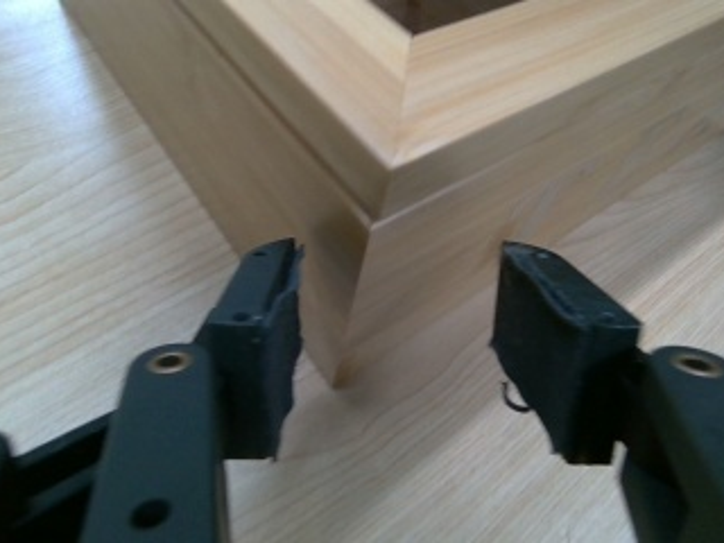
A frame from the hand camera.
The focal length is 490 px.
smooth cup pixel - Not in this picture
range to point [535, 455] - 14.0 centimeters
estimated depth of the wooden box @ [369, 213] - 8.1 centimeters
